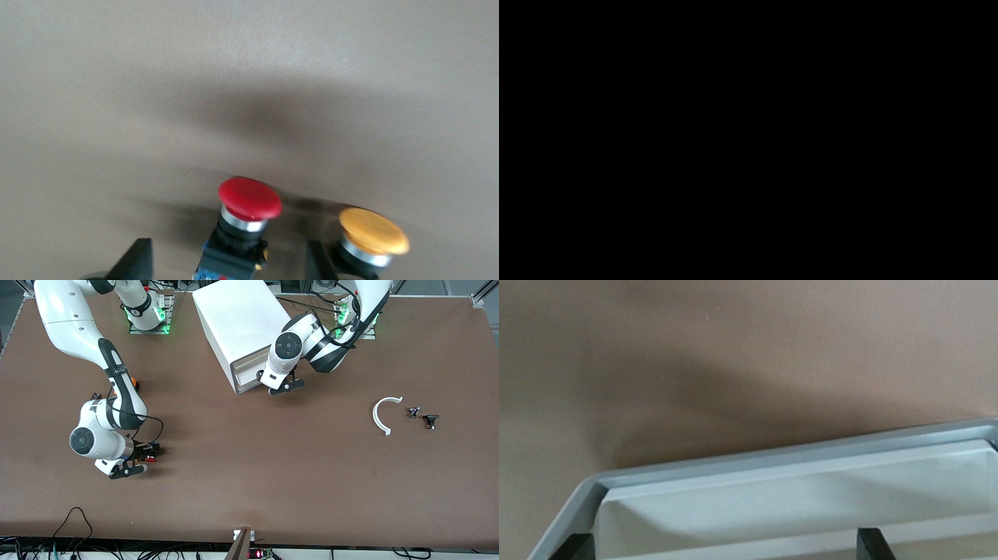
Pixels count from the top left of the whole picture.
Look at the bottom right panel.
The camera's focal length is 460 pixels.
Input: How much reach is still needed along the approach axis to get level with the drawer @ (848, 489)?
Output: Looks like 11.6 cm.
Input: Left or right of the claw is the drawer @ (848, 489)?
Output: right
